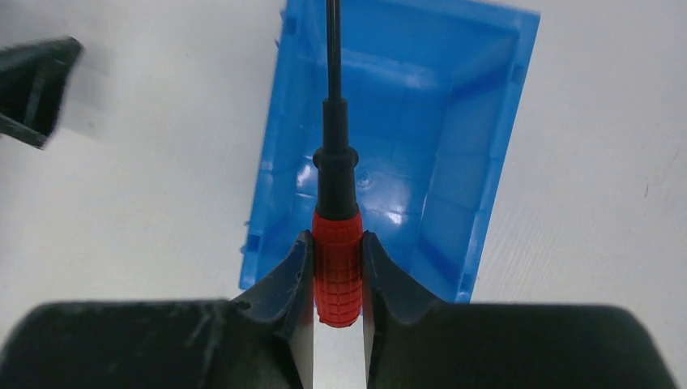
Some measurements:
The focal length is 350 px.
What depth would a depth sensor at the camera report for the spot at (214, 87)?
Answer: 320 millimetres
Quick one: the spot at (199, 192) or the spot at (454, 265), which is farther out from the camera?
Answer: the spot at (199, 192)
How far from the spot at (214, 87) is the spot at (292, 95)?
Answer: 125 millimetres
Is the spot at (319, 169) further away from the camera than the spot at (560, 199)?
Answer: no
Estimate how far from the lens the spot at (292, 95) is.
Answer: 234 millimetres
